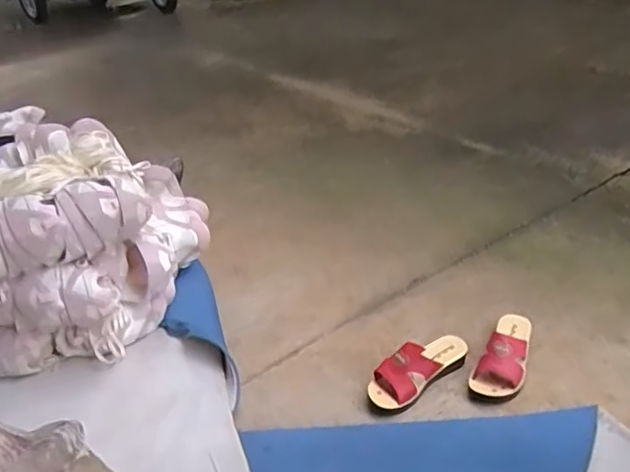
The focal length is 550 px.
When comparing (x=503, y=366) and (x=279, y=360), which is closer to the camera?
(x=503, y=366)

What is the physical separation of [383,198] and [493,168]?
0.40 m

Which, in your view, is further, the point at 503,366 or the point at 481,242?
the point at 481,242

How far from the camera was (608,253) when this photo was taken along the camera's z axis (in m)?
1.35

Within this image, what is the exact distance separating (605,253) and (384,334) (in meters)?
0.63

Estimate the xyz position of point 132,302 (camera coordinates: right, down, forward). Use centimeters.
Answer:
(-38.3, 13.9, 115.0)

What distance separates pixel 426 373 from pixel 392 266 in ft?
1.25

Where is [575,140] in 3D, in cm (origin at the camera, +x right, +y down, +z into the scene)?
(90.0, -33.1, 189.5)

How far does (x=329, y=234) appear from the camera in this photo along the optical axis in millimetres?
1530

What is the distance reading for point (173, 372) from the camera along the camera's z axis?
41.62 inches

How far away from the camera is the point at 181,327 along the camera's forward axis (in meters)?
1.15

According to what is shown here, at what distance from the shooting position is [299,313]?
1.24m

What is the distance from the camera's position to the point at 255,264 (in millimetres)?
1438

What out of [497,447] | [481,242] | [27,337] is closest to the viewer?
[497,447]

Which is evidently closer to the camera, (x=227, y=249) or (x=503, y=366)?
(x=503, y=366)

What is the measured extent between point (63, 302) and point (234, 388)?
14.07 inches

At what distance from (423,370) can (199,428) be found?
16.70 inches

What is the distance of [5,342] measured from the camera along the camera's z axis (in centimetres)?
108.7

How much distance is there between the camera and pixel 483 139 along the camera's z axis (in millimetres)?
1907

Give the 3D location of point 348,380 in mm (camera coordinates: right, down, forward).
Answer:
(64, 274, 1043)

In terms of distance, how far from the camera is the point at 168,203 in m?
1.29

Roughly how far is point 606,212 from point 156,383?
1.26m

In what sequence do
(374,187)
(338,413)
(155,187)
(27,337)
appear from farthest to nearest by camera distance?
(374,187) → (155,187) → (27,337) → (338,413)
